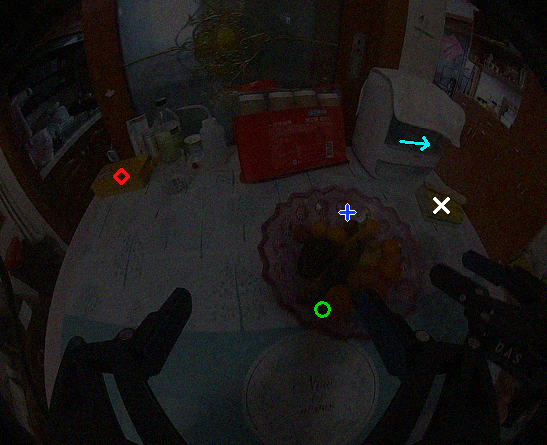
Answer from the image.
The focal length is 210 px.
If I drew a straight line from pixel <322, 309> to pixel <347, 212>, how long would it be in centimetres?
20.4
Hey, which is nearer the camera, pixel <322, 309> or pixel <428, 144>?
pixel <322, 309>
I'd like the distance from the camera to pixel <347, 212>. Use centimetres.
39.0
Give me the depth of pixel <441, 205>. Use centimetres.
39.9
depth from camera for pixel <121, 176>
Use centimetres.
44.2
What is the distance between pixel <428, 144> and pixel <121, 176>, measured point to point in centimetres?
83.2
